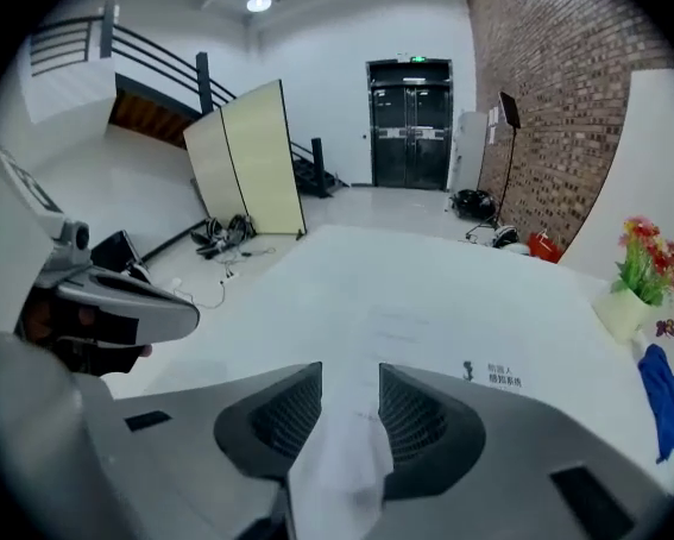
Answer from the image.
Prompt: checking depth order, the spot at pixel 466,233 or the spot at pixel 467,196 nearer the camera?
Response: spot at pixel 466,233

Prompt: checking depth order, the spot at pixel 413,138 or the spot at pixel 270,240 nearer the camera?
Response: spot at pixel 270,240

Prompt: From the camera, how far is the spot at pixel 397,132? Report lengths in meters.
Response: 3.71

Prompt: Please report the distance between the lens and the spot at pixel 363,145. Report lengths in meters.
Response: 4.14

